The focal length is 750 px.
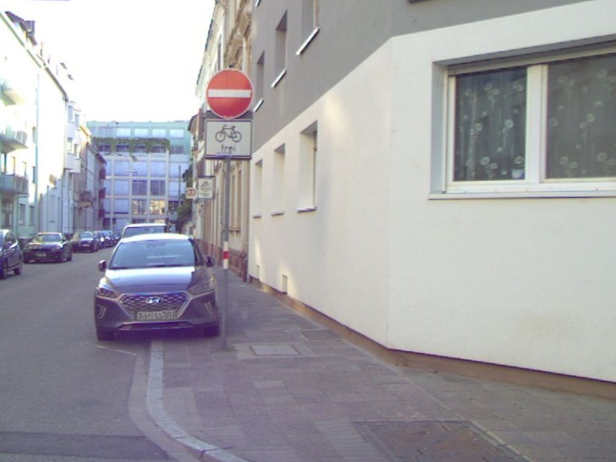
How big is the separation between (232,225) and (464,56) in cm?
1824

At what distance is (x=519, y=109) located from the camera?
777 centimetres

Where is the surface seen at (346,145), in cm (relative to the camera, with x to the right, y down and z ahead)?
(45, -104, 975)

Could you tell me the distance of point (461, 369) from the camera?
7836mm

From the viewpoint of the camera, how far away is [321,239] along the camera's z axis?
11.2m

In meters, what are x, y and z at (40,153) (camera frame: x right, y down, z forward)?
(-20.52, -5.80, 54.85)

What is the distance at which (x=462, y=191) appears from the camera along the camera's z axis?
7.71m

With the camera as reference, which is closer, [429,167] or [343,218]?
[429,167]

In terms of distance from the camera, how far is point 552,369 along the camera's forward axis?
7382 mm

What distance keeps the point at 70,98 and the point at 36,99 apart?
1520 centimetres

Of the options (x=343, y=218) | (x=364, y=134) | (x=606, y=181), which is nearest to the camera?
(x=606, y=181)

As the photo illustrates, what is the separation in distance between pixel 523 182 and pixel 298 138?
20.7 ft

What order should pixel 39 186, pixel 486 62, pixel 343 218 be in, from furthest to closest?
1. pixel 39 186
2. pixel 343 218
3. pixel 486 62

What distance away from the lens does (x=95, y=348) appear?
939 cm

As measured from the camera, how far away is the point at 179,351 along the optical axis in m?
9.16

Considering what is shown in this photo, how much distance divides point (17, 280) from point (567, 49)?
15.3 m

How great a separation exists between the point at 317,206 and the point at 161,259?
8.16 ft

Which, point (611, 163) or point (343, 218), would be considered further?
point (343, 218)

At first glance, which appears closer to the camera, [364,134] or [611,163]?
[611,163]

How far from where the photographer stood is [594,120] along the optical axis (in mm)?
7466

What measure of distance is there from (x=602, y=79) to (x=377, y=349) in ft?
11.3

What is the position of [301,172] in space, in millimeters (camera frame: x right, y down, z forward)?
(-170, -1005, 13546)

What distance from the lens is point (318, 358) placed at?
8326 mm
